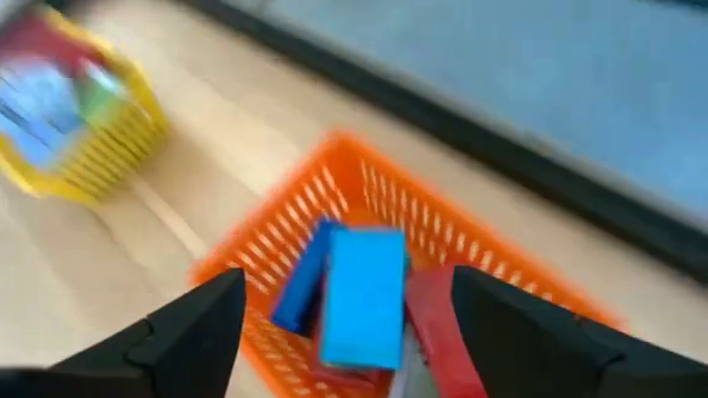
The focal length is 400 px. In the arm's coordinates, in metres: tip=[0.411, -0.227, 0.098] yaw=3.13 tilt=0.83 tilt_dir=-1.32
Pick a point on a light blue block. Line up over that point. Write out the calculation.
Light blue block: at (364, 299)
Going straight down, the gripper lands at: (381, 322)
Offset right in the picture ~ -0.006 m
Offset up in the picture ~ 0.009 m
Picture right, in the arm's axes = (cos(yaw), sin(yaw)) = (cos(3.13), sin(3.13)) = (-1.000, 0.012)
Picture up, in the arm's axes = (-sin(yaw), cos(yaw)) = (-0.012, -1.000)
Move = offset right * picture right + offset up * picture up = -0.006 * (-1.000, 0.012) + 0.009 * (-0.012, -1.000) = (0.006, -0.009) m
Goal = tip + move = (0.411, -0.227) + (0.006, -0.009) = (0.417, -0.236) m
Distance to move = sqrt(0.006**2 + (-0.009)**2) = 0.011 m
Lined up to begin with (within 0.02 m)? 0.011 < 0.02, so yes
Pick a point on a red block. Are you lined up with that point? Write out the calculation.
Red block: at (441, 336)
Going straight down, the gripper lands at: (381, 322)
Offset right in the picture ~ 0.023 m
Offset up in the picture ~ -0.005 m
Picture right, in the arm's axes = (cos(yaw), sin(yaw)) = (cos(3.13), sin(3.13)) = (-1.000, 0.012)
Picture up, in the arm's axes = (-sin(yaw), cos(yaw)) = (-0.012, -1.000)
Move = offset right * picture right + offset up * picture up = 0.023 * (-1.000, 0.012) + (-0.005) * (-0.012, -1.000) = (-0.023, 0.005) m
Goal = tip + move = (0.411, -0.227) + (-0.023, 0.005) = (0.388, -0.222) m
Distance to move = sqrt((-0.023)**2 + 0.005**2) = 0.024 m
Lined up (within 0.02 m)? 0.024 >= 0.02, so no
